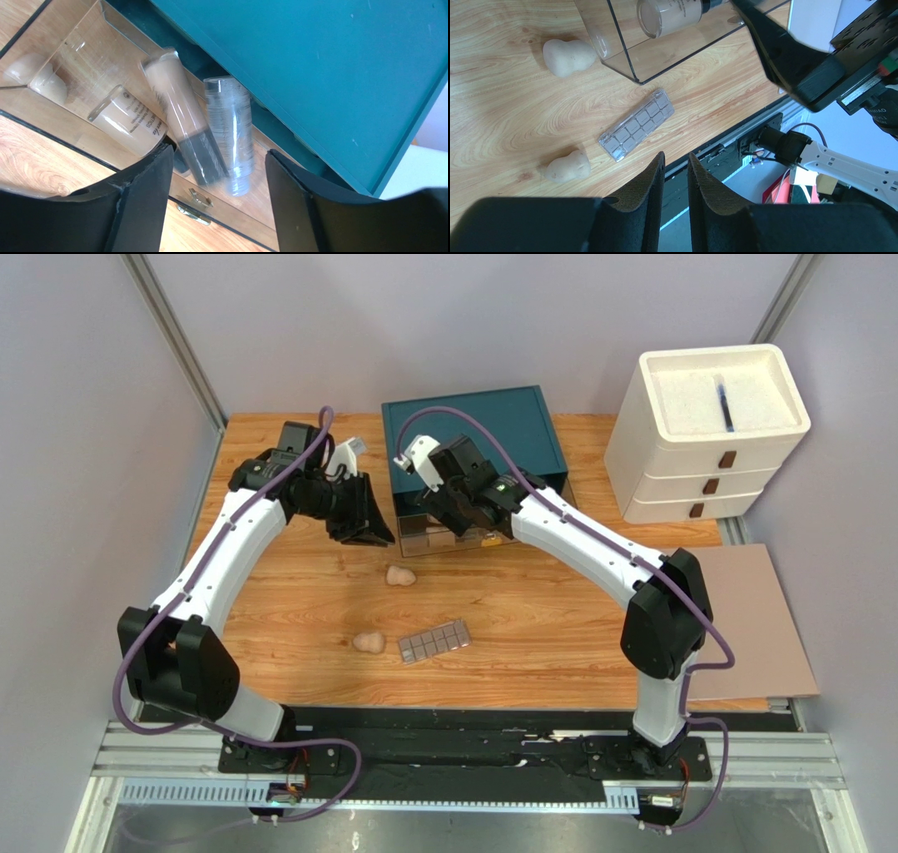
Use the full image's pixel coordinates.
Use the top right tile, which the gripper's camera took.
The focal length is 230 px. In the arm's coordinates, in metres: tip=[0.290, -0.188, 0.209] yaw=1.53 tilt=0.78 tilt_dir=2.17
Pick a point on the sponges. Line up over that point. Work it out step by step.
Sponges: pixel (567, 56)
Going straight down, the gripper lands at: (580, 89)
Error right in the picture ≈ -0.018 m
Error up in the picture ≈ 0.047 m
Picture right, in the arm's axes = (cos(yaw), sin(yaw)) = (cos(1.53), sin(1.53)) = (0.041, 0.999)
Picture up, in the arm's axes = (-sin(yaw), cos(yaw)) = (-0.999, 0.041)
Move = error right × picture right + error up × picture up = -0.018 × (0.041, 0.999) + 0.047 × (-0.999, 0.041) = (-0.048, -0.016) m
New position = tip + move = (0.290, -0.188) + (-0.048, -0.016) = (0.242, -0.204) m
Length of the move = √((-0.048)² + (-0.016)²) = 0.051 m
Lined up already (within 0.02 m)? 0.051 ≥ 0.02, so no
